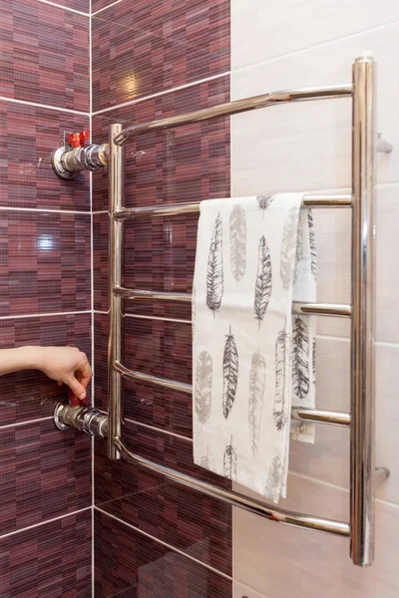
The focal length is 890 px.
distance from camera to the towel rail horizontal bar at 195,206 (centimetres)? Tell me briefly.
Depth: 124 centimeters.
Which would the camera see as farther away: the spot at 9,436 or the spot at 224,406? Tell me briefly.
The farther one is the spot at 9,436.
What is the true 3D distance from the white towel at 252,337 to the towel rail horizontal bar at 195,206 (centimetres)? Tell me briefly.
Roughly 21 centimeters in a straight line.
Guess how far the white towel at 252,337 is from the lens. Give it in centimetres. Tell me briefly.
Close to 116 centimeters.
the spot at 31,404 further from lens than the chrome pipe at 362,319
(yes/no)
yes
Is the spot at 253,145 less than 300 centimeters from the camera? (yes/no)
yes
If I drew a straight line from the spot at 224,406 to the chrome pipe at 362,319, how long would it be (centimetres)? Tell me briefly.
That's roughly 23 centimeters.
